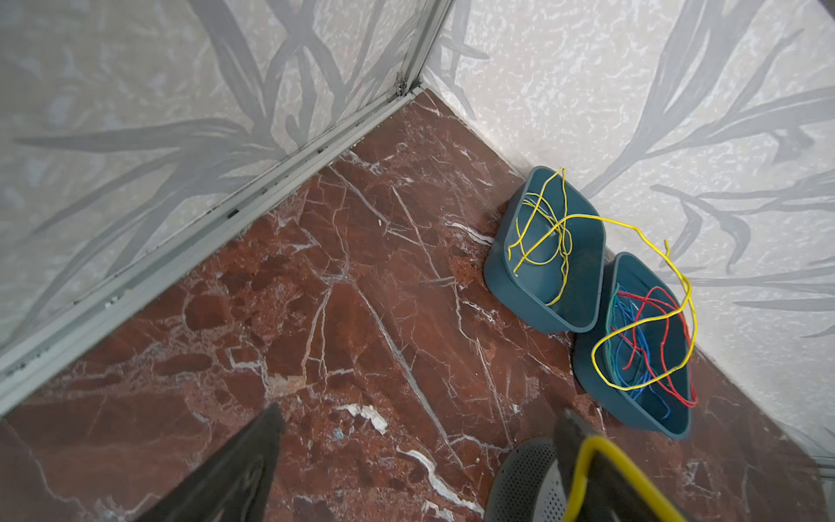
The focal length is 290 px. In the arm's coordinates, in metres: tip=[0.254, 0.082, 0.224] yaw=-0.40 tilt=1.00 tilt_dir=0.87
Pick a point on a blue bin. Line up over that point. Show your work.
Blue bin: pixel (523, 292)
Going straight down, the gripper lands at: (314, 424)
Gap right in the picture ≈ 0.223 m
Gap up in the picture ≈ 0.132 m
Picture right, in the arm's axes = (cos(yaw), sin(yaw)) = (cos(-0.40), sin(-0.40)) = (0.921, -0.389)
Picture up, in the arm's axes = (-sin(yaw), cos(yaw)) = (0.389, 0.921)
Move = gap right × picture right + gap up × picture up = 0.223 × (0.921, -0.389) + 0.132 × (0.389, 0.921) = (0.257, 0.035) m
New position = tip + move = (0.254, 0.082) + (0.257, 0.035) = (0.511, 0.117) m
Length of the move = √(0.257² + 0.035²) = 0.259 m
Lined up before the move (within 0.02 m)? 0.259 ≥ 0.02, so no
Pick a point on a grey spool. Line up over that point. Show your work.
Grey spool: pixel (526, 493)
Going straight down, the gripper lands at: (314, 424)
Gap right in the picture ≈ 0.229 m
Gap up in the picture ≈ -0.067 m
Picture right, in the arm's axes = (cos(yaw), sin(yaw)) = (cos(-0.40), sin(-0.40)) = (0.921, -0.389)
Picture up, in the arm's axes = (-sin(yaw), cos(yaw)) = (0.389, 0.921)
Move = gap right × picture right + gap up × picture up = 0.229 × (0.921, -0.389) + (-0.067) × (0.389, 0.921) = (0.185, -0.151) m
New position = tip + move = (0.254, 0.082) + (0.185, -0.151) = (0.439, -0.069) m
Length of the move = √(0.185² + (-0.151)²) = 0.239 m
Lined up before the move (within 0.02 m)? 0.239 ≥ 0.02, so no
